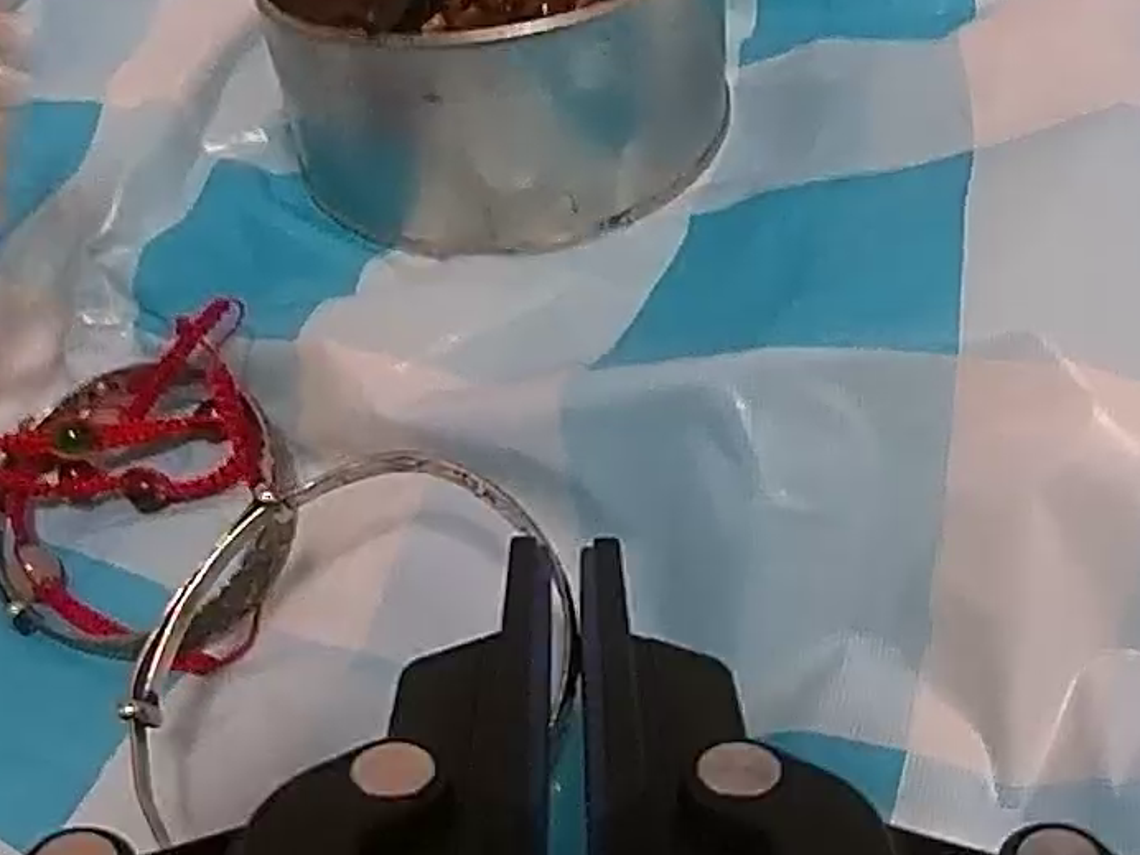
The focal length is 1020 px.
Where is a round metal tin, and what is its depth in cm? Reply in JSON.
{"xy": [501, 46], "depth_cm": 16.4}
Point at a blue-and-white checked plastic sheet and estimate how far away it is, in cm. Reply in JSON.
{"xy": [1139, 373], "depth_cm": 12.7}
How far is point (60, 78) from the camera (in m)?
0.252
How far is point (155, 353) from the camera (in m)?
0.199
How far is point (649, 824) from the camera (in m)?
0.075
